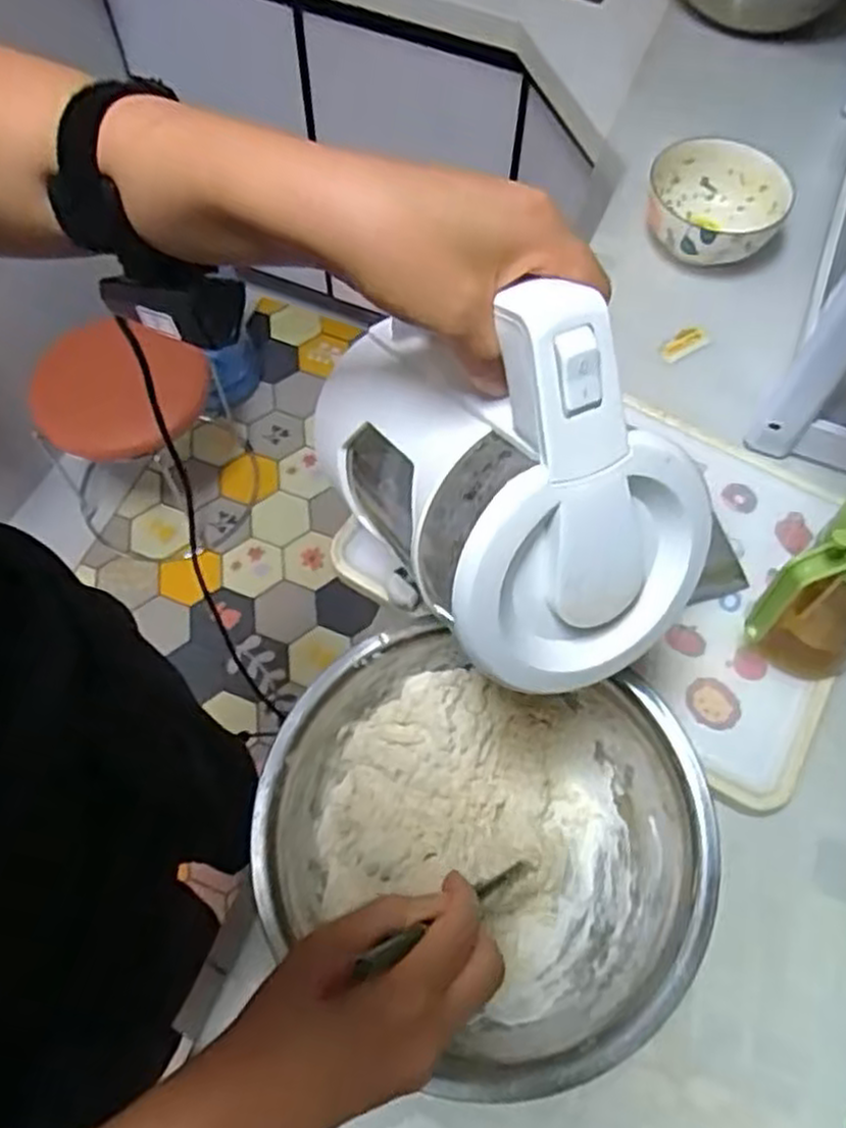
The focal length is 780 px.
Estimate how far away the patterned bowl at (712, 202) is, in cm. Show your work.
Endpoints: (648, 200), (794, 200)
Actual span ≈ 14.6 cm
Span in the image = 794 − 648 = 146 px
Distance = focal length × actual span / span in the image = 780 × 14.6 / 146 = 78.0 cm
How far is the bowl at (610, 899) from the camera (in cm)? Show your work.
Endpoints: (439, 624), (439, 1097)
Actual span ≈ 29.8 cm
Span in the image = 1097 − 624 = 473 px
Distance = focal length × actual span / span in the image = 780 × 29.8 / 473 = 49.1 cm
